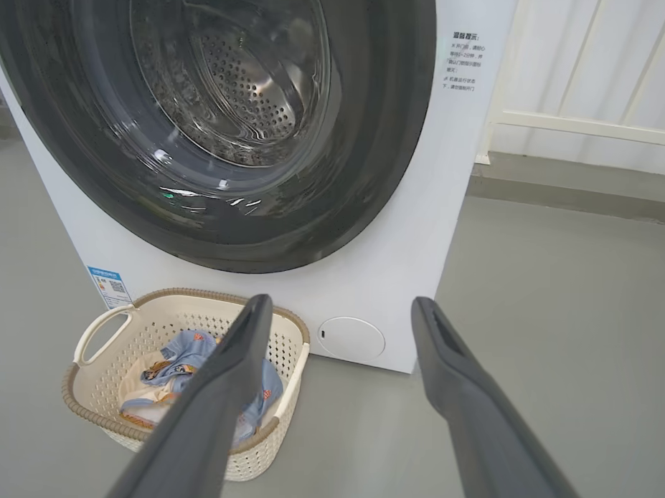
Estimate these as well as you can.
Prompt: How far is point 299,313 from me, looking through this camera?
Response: roughly 52.7 centimeters

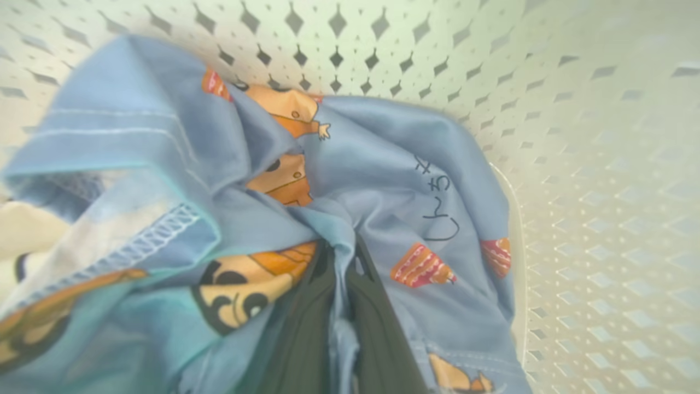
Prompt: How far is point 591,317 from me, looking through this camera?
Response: roughly 9.5 centimeters

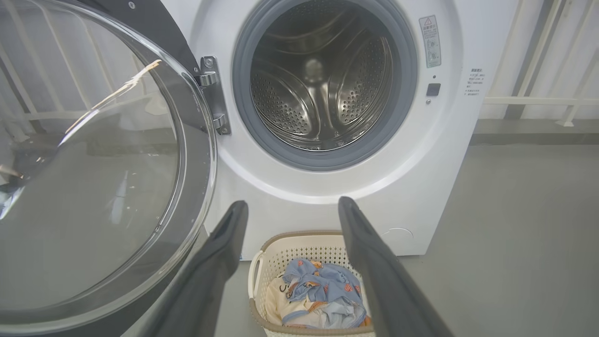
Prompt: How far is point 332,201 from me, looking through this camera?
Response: roughly 51.6 centimeters

